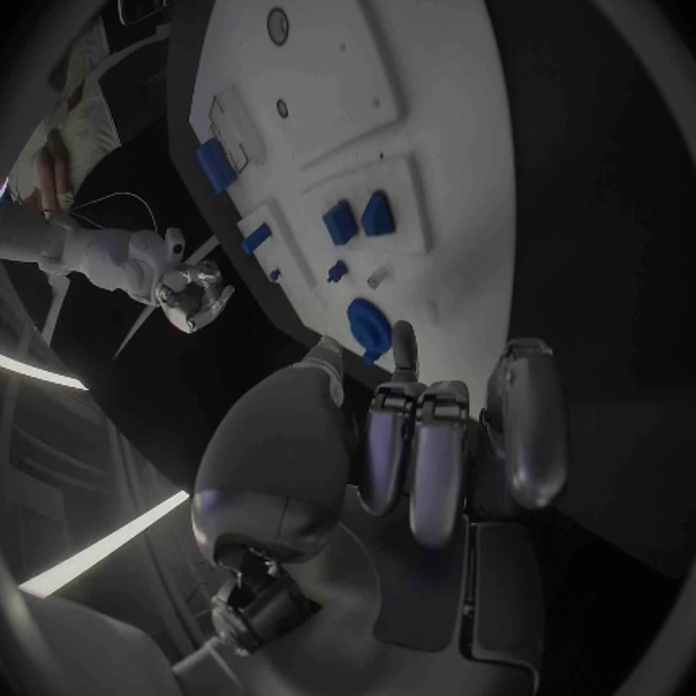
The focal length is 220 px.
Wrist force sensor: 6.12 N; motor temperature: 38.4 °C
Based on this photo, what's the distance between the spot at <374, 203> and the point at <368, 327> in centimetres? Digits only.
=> 12.1
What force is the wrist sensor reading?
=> The wrist force sensor reads 6.12 N.
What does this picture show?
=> A dim wrist-camera view shows a robot hand near a pale table with several blue parts on it, and another robotic arm off to the left.
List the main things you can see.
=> Robot hand, another robotic arm, pale table, blue parts, light strips
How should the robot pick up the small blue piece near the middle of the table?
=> Pinch it gently between the fingertips, taking care not to knock the parts around it.
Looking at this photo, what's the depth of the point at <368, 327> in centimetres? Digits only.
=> 23.2
